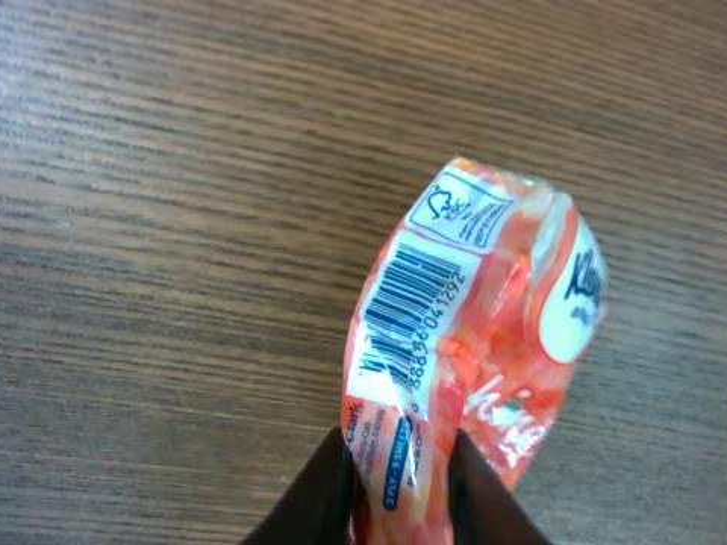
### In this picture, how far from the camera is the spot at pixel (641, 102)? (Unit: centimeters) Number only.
12.1

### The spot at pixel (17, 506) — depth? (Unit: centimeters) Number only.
11.7

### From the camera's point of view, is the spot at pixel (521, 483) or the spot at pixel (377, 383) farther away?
spot at pixel (521, 483)

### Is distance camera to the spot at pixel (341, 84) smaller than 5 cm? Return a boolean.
false

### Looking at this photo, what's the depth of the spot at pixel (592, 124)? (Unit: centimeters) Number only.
12.1

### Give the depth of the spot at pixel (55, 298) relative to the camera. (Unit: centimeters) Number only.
11.3

